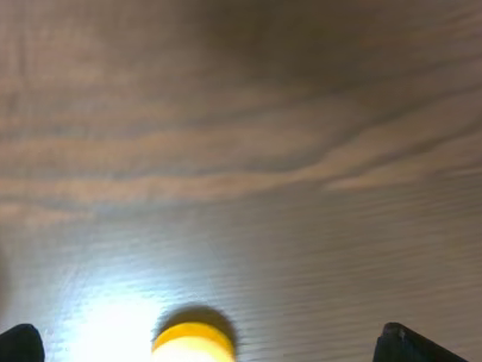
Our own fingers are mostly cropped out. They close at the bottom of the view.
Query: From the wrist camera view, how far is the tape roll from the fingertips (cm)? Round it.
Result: About 14 centimeters
